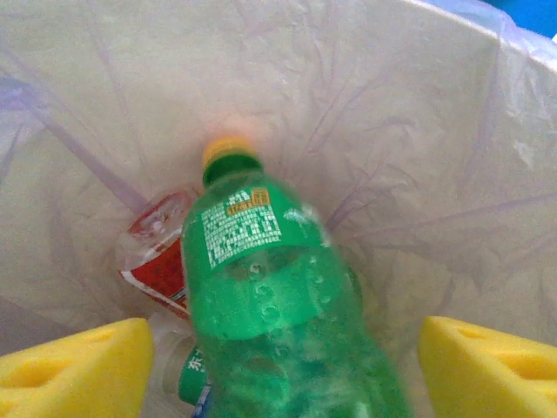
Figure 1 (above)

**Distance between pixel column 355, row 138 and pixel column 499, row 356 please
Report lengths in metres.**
0.124

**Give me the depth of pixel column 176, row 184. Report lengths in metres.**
0.212

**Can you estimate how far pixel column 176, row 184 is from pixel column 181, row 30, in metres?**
0.090

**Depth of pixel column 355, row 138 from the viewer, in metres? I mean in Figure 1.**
0.174

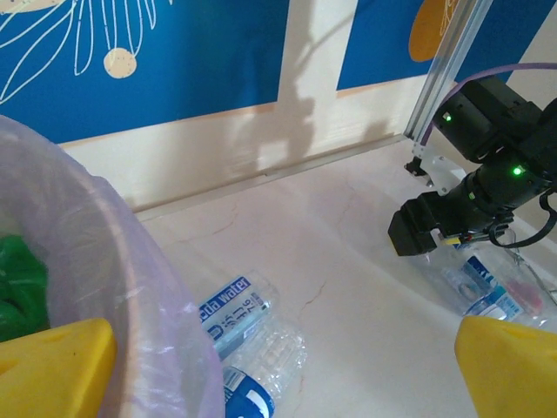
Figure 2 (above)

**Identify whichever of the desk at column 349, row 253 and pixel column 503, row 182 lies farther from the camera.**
desk at column 349, row 253

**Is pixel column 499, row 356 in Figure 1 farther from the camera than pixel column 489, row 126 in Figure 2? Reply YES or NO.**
NO

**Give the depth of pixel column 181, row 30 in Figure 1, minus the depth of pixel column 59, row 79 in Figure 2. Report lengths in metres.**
-0.219

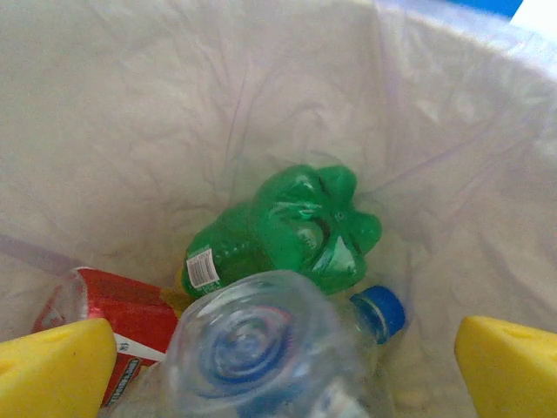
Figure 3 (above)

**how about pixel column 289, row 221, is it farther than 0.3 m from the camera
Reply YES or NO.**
NO

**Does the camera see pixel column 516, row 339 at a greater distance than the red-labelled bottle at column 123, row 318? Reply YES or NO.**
NO

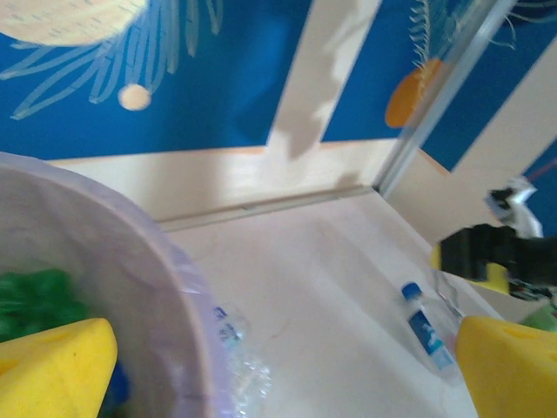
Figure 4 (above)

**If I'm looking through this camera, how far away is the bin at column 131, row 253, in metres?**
0.176

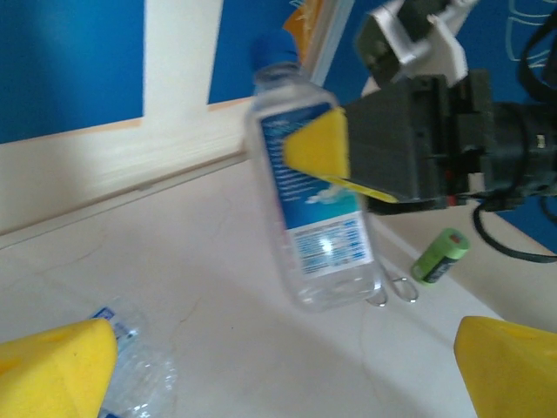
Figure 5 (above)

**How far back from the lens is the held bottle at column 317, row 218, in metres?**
0.187

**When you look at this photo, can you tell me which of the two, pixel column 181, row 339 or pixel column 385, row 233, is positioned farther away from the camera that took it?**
pixel column 385, row 233

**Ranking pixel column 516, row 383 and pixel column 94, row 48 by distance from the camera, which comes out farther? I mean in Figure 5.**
pixel column 94, row 48

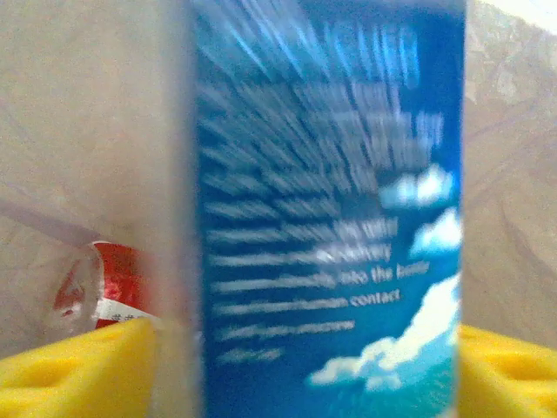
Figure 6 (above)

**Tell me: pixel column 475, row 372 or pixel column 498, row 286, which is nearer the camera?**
pixel column 475, row 372

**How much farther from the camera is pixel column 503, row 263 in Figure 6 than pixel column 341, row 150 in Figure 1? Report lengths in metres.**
0.166

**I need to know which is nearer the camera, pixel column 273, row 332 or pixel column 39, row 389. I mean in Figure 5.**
pixel column 39, row 389

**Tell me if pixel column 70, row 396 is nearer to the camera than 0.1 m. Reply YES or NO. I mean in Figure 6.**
YES

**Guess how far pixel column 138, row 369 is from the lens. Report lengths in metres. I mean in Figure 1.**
0.087

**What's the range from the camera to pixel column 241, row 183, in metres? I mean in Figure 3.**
0.184

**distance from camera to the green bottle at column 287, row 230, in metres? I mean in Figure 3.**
0.141

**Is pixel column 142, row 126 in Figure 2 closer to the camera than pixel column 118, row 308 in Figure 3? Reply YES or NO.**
NO

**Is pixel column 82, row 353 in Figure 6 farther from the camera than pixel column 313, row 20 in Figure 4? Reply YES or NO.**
NO

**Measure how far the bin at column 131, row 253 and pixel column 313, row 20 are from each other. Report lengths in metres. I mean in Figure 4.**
0.441

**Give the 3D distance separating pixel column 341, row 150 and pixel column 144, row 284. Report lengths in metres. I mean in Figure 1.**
0.128

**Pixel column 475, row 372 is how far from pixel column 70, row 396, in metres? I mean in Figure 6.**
0.078

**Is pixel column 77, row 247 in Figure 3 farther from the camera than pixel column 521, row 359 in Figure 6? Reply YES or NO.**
YES

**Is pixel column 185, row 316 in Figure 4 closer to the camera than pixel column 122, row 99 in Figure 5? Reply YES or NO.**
YES

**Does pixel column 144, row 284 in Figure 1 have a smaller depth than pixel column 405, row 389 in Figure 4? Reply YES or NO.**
YES

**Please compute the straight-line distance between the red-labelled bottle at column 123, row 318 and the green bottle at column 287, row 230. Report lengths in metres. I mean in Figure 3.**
0.096

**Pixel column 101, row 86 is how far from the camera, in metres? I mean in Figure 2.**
0.399

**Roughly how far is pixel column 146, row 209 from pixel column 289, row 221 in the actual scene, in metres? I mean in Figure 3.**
0.096

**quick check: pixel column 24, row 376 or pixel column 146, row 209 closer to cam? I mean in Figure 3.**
pixel column 24, row 376

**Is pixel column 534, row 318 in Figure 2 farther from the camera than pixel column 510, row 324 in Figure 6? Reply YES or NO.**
YES

